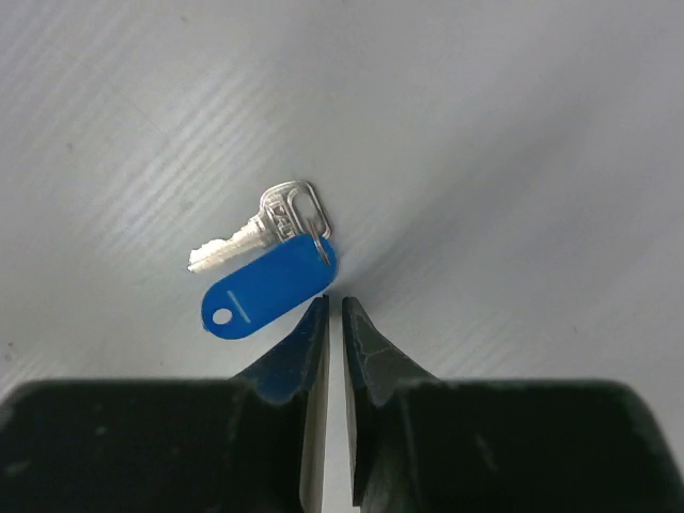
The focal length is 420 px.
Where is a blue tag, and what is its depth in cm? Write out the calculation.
Location: (262, 291)
Edge pixels: (204, 325), (332, 249)
Span in the image = √((332 - 204)² + (325 - 249)²) = 149 px
Actual span ≈ 4.9 cm
Depth = focal length · actual span / span in the image = 420 · 4.9 / 149 = 13.8 cm
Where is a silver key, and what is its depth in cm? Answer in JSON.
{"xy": [281, 219], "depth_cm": 14.5}
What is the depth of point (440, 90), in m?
0.135
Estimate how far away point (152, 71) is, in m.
0.134
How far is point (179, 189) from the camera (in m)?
0.143
